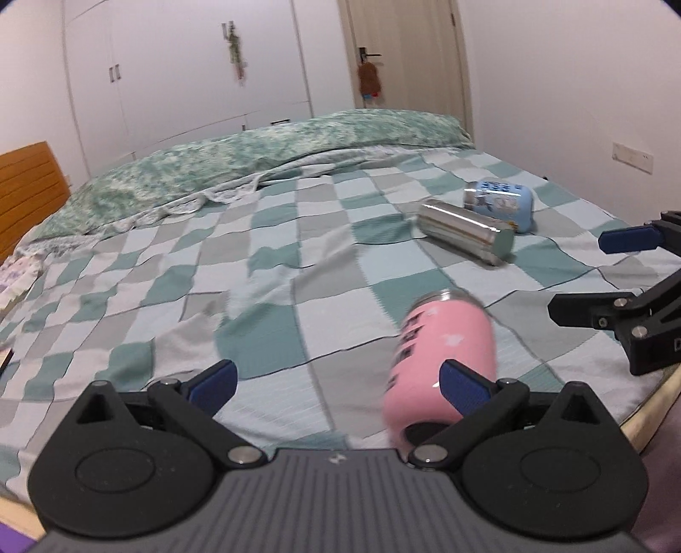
- Give the depth of pixel [184, 325] relative to the camera. (Unit: millimeters) Leave out the unit.
= 356
- i need the depth for the steel cup @ [466, 232]
(Unit: millimeters) Leave out the unit.
= 425
- What depth would a depth sensor at the camera report for the blue cartoon cup @ [504, 204], in millimeters? Leave out the unit.
= 457
- Where along the depth axis is the pink cup @ [454, 329], counting from the camera, in millimeters? Leave out the unit.
= 206
